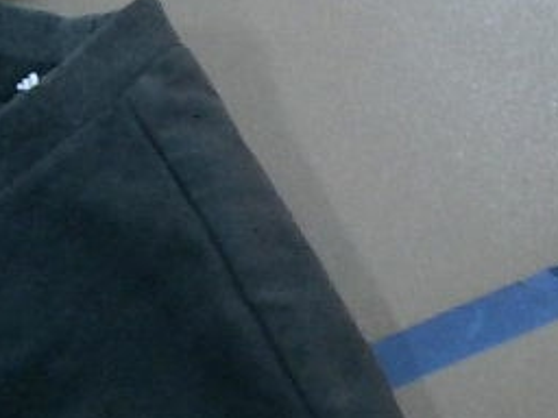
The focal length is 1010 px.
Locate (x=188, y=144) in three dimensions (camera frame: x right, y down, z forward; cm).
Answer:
(-1.9, -1.3, 21.1)

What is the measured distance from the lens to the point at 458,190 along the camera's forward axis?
19.6 cm

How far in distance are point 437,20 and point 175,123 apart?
61 millimetres

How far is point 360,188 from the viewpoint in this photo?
0.202 metres

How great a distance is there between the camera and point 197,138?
0.211 m

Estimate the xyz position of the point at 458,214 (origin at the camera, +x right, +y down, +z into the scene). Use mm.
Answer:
(35, 1, 193)

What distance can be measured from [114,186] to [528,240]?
0.085 metres

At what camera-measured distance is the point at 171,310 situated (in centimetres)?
19.7

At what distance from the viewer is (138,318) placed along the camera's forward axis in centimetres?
19.8

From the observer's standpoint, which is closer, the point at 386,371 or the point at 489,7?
the point at 386,371

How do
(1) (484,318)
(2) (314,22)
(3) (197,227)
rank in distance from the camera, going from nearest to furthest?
(1) (484,318), (3) (197,227), (2) (314,22)

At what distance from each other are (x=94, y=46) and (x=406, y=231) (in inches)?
3.18

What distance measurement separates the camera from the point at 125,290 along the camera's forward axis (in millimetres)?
201

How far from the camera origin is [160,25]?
0.223 m

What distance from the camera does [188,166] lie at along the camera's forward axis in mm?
209

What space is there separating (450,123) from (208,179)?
0.051 metres

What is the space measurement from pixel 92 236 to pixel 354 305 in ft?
0.185

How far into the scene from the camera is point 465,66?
210 mm

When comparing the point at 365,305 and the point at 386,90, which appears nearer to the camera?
the point at 365,305

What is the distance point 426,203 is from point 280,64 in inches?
1.96

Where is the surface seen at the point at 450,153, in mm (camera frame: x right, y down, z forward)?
(34, -11, 200)

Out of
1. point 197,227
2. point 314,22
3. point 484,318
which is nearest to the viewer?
point 484,318
